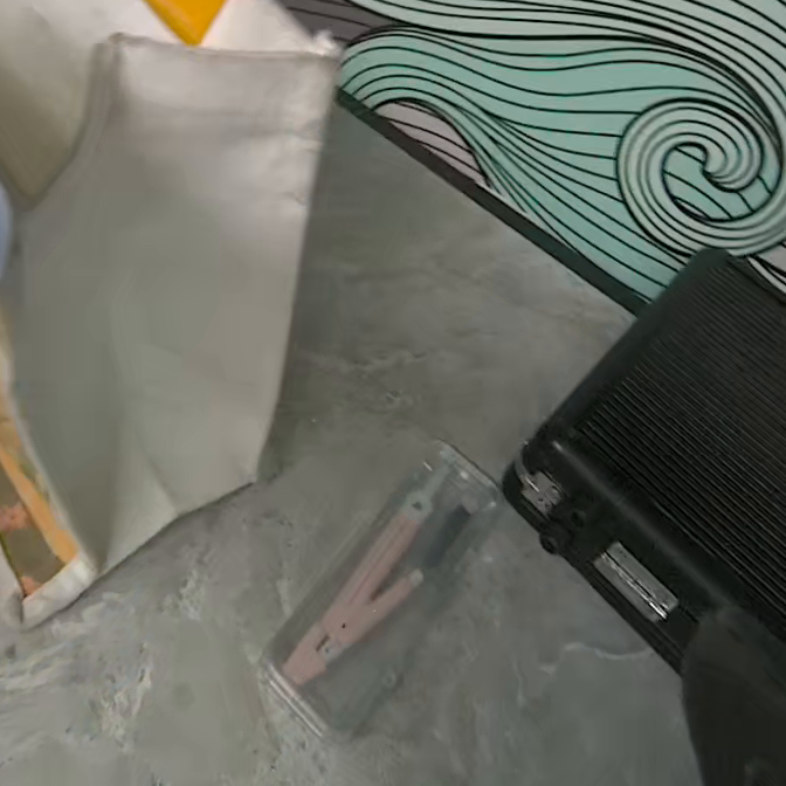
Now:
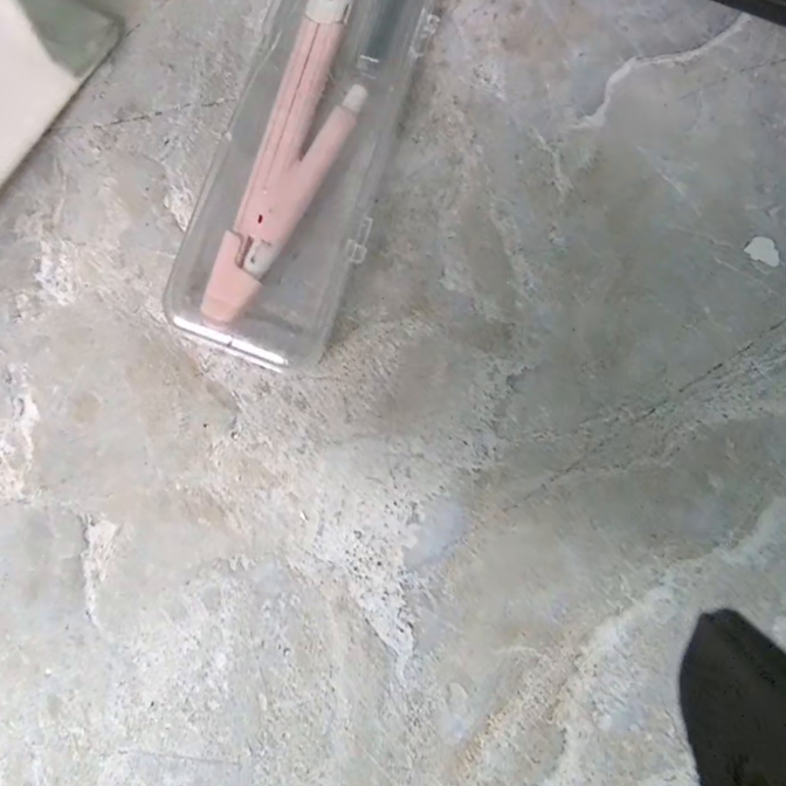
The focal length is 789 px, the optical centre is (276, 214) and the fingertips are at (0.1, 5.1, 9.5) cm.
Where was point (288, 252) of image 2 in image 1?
[348, 656]
